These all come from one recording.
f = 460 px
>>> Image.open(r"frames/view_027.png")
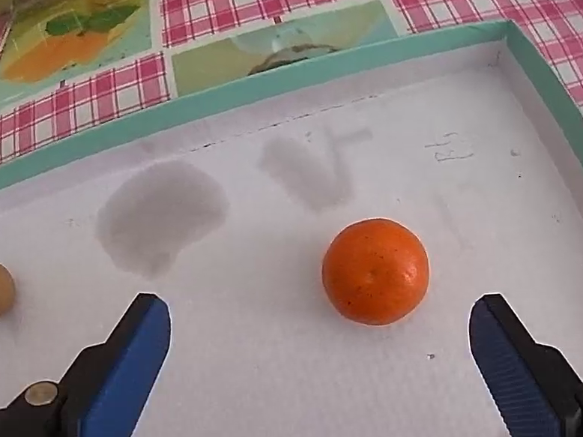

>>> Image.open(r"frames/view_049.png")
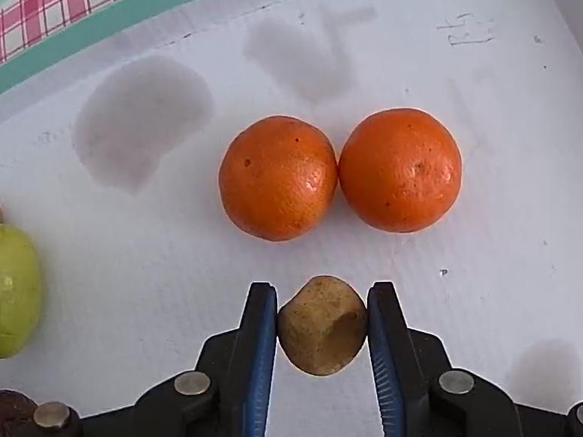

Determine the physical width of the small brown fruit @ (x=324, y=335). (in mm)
25 mm.

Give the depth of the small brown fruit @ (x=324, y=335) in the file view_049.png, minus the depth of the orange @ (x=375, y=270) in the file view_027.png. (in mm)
-30 mm.

